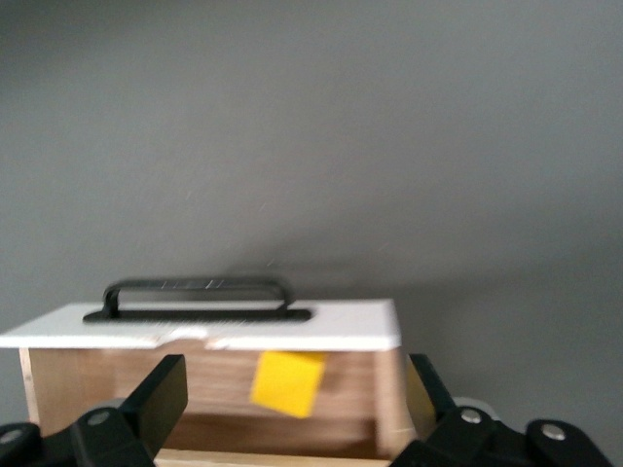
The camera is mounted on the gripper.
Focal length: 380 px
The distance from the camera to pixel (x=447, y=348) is 46 cm.
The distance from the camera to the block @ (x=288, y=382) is 31 cm.
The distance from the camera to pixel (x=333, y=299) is 46 cm.
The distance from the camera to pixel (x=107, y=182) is 46 cm.
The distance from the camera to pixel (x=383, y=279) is 45 cm.
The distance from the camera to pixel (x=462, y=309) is 45 cm.
